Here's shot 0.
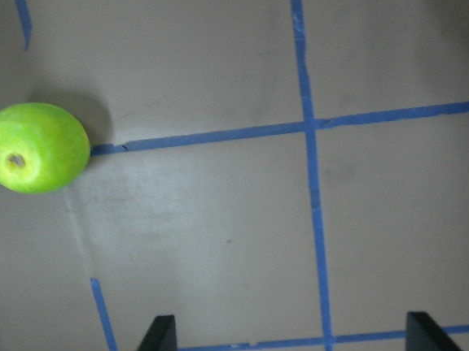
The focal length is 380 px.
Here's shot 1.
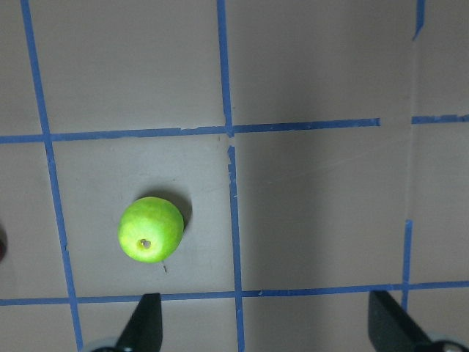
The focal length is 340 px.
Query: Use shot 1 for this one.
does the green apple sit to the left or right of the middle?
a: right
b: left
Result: b: left
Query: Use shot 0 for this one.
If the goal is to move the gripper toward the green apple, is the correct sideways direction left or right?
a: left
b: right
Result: a: left
